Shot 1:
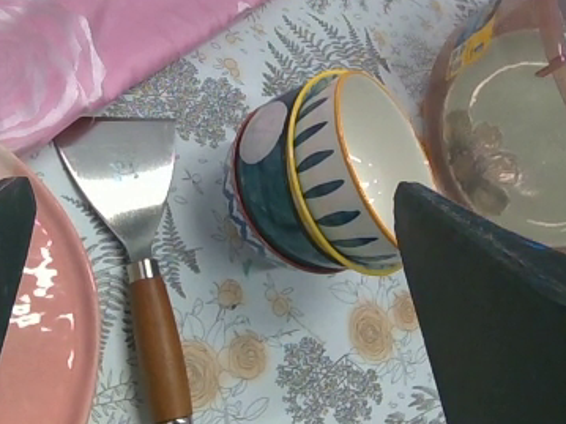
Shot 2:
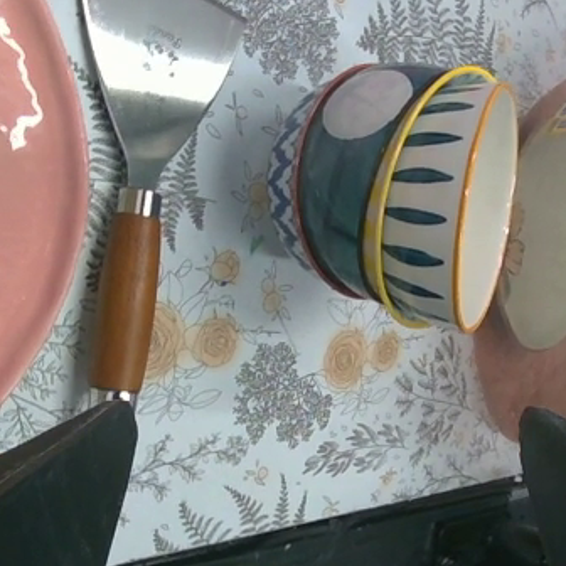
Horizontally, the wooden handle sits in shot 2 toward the left.
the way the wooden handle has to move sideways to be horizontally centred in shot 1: right.
